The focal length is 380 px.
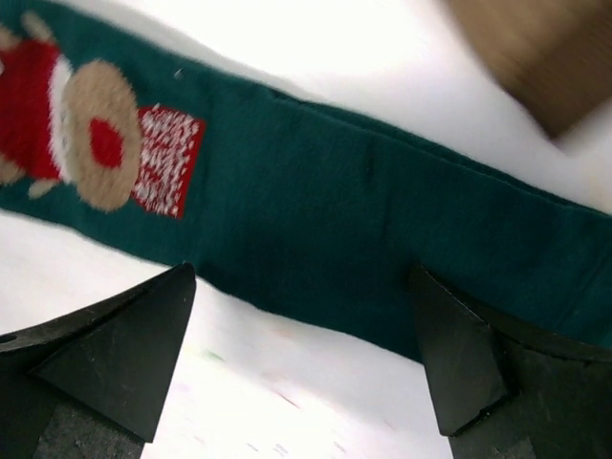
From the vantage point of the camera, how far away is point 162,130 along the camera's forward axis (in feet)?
0.454

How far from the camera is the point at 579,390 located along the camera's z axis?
0.175 feet

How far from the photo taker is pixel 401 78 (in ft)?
0.409

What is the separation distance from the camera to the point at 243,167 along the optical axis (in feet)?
0.456

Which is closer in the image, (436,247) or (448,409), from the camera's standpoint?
(448,409)

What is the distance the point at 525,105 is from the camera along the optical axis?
11.5 centimetres

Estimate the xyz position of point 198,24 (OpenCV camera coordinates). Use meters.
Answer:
(-0.040, -0.070, 0.128)

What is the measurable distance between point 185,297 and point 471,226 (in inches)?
4.23

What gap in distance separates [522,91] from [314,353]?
0.133 meters

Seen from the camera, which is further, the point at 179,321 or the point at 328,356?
the point at 328,356

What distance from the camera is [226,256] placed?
0.505 ft

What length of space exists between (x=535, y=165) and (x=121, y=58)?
0.150 m

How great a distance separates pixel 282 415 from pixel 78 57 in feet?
0.596

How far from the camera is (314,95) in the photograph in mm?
131

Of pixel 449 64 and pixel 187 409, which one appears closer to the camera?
pixel 449 64

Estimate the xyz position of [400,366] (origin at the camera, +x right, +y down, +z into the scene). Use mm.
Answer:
(39, 63, 169)

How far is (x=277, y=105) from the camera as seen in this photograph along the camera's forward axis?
0.427ft

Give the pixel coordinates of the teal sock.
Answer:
(382,238)
